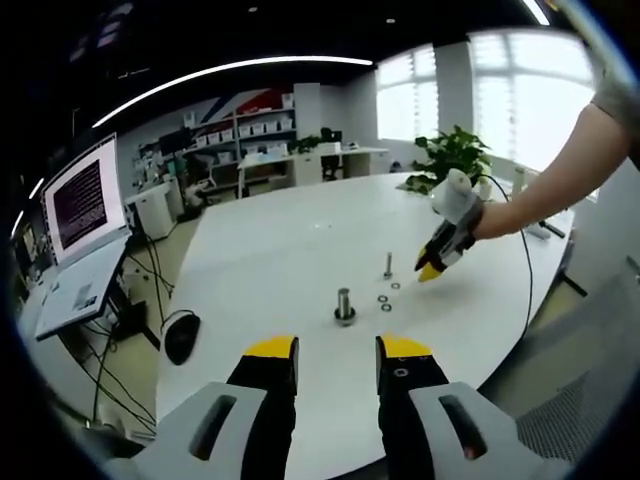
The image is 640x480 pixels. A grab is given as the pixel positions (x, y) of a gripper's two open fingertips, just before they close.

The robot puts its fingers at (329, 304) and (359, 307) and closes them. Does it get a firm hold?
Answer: Yes

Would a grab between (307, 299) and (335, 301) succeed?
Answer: No

